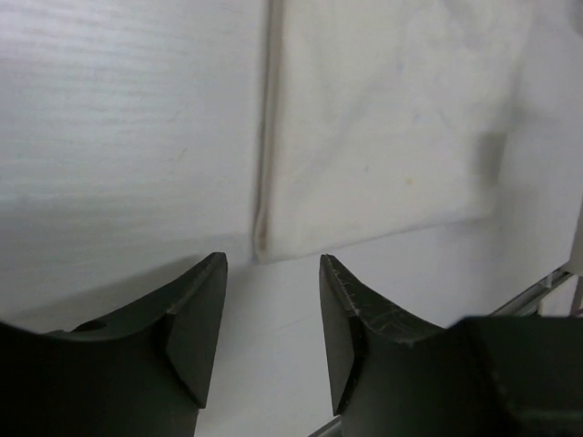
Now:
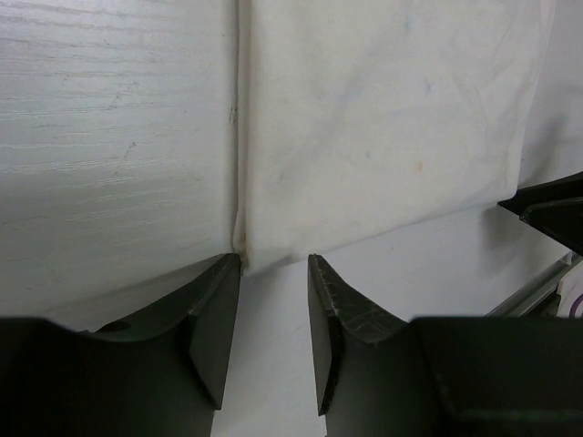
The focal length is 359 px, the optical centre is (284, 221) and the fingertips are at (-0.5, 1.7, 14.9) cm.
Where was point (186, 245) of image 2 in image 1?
[214, 240]
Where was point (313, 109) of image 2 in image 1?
[325, 129]
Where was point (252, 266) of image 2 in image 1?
[269, 258]
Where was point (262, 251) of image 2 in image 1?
[279, 244]
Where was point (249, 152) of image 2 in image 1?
[270, 162]
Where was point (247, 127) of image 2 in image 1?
[270, 142]
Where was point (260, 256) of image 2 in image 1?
[277, 249]
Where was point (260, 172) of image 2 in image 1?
[281, 177]
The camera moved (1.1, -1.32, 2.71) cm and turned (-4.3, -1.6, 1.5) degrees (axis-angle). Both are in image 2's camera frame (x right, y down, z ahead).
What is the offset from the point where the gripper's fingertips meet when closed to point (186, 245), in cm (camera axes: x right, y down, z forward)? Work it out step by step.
Same point in image 1: (214, 240)
Lens distortion: small
With the camera's turn undone = (214, 240) rotated by (4.3, 1.6, -1.5) degrees = (225, 215)
Shift in x = 225 − 186 = 39 px
Pixels from centre = 225 − 284 = -59 px
Depth = (focal length × move right − pixels from centre × move ahead) ÷ shift = (359 × 1.1 − (-59) × 2.71) ÷ 39 = (394.9 − (-159.89)) ÷ 39 = 554.79 ÷ 39 = 14.2 cm
Right of the camera = (x − centre x) × depth ÷ focal length = (186 − 284) × 14.2 ÷ 359 = -3.9 cm
Down from the camera = (y − centre y) × depth ÷ focal length = (245 − 221) × 14.2 ÷ 359 = 0.9 cm
From the fingertips = (right, down, depth) − fingertips = (-3.9, 0.9, 14.2) − (-0.5, 1.7, 14.9) = (-3.4, -0.8, -0.7) cm
Between the fingers? maybe
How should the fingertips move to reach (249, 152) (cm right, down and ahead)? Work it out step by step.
Same point in image 1: (270, 162)
Lens distortion: small
With the camera's turn undone = (270, 162) rotated by (4.3, 1.6, -1.5) degrees = (278, 134)
Shift in x = 278 − 249 = 29 px
Pixels from centre = 278 − 284 = -6 px
Depth = (focal length × move right − pixels from centre × move ahead) ÷ shift = (359 × 1.1 − (-6) × 2.71) ÷ 29 = (394.9 − (-16.26)) ÷ 29 = 411.16 ÷ 29 = 14.2 cm
Right of the camera = (x − centre x) × depth ÷ focal length = (249 − 284) × 14.2 ÷ 359 = -1.4 cm
Down from the camera = (y − centre y) × depth ÷ focal length = (152 − 221) × 14.2 ÷ 359 = -2.7 cm
From the fingertips = (right, down, depth) − fingertips = (-1.4, -2.7, 14.2) − (-0.5, 1.7, 14.9) = (-0.9, -4.4, -0.7) cm
Between the fingers? no
